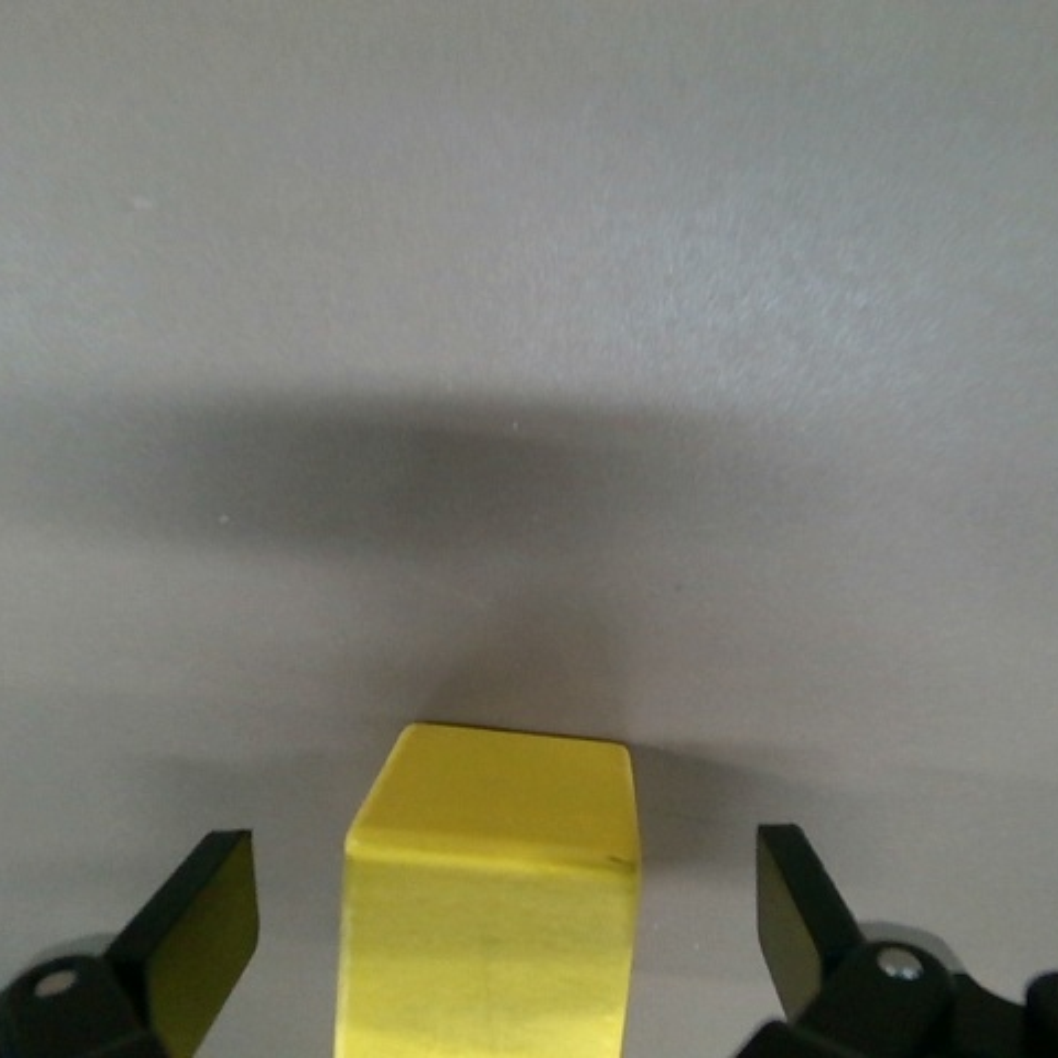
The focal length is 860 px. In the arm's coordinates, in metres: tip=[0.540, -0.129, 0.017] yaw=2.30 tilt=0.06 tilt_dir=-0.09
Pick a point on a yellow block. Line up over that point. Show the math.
Yellow block: at (492, 882)
Spot straight below the gripper: (507, 843)
Error right in the picture ≈ 0.000 m
Error up in the picture ≈ 0.007 m (as if seen from straight overhead; perspective puts the point's pixel below the landing spot)
Picture right, in the arm's axes = (cos(yaw), sin(yaw)) = (cos(2.30), sin(2.30)) = (-0.666, 0.746)
Picture up, in the arm's axes = (-sin(yaw), cos(yaw)) = (-0.746, -0.666)
Move = error right × picture right + error up × picture up = 0.000 × (-0.666, 0.746) + 0.007 × (-0.746, -0.666) = (-0.005, -0.005) m
Goal = tip + move = (0.540, -0.129) + (-0.005, -0.005) = (0.535, -0.134) m
Length of the move = √((-0.005)² + (-0.005)²) = 0.007 m
Lined up before the move (within 0.02 m)? 0.007 < 0.02, so yes
